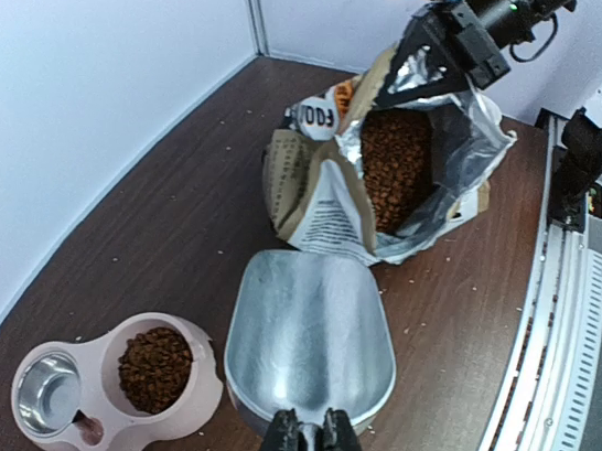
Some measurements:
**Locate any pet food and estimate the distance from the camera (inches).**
395,162, 14.5 in

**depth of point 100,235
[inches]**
22.5

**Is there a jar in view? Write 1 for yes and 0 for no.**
0

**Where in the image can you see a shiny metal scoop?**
309,335

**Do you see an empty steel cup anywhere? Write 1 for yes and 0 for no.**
1

